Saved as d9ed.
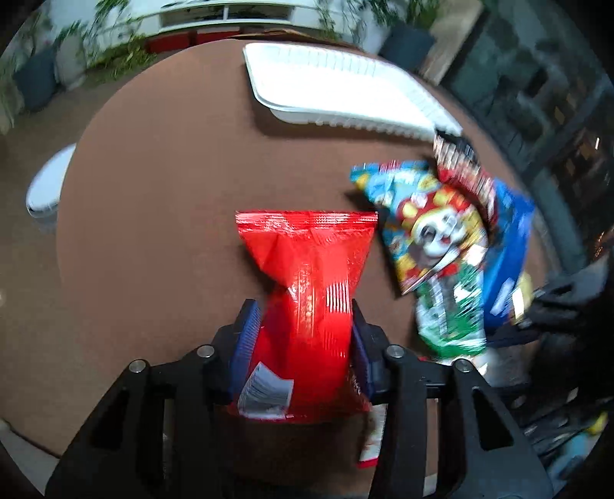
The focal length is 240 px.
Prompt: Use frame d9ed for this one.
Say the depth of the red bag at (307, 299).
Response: 9.1 centimetres

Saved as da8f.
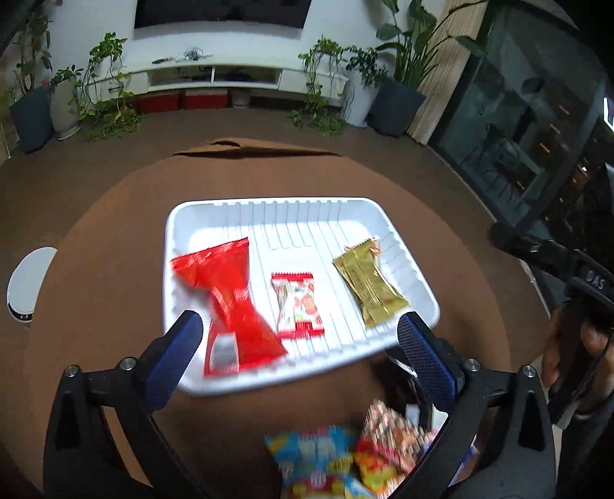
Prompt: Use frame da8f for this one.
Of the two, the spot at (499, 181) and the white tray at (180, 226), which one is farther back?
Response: the spot at (499, 181)

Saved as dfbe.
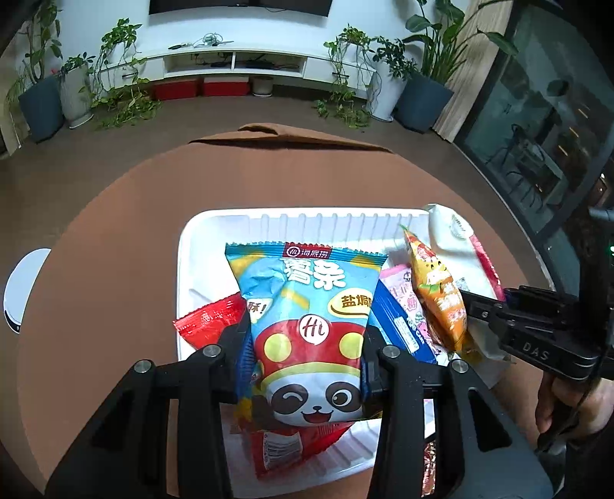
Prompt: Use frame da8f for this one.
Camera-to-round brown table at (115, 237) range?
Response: 22.2 centimetres

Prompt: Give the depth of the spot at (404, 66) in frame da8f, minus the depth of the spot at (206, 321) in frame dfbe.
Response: 130.0 centimetres

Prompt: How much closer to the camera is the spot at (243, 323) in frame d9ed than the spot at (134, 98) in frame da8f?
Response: 99.1 centimetres

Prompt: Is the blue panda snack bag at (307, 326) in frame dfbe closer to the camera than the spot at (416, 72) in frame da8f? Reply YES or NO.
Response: YES

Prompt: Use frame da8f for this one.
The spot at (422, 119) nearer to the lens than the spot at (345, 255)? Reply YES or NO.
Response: NO

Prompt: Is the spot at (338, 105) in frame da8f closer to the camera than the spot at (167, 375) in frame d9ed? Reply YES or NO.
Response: NO

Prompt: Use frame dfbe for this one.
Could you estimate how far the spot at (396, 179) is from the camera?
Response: 33.1 centimetres

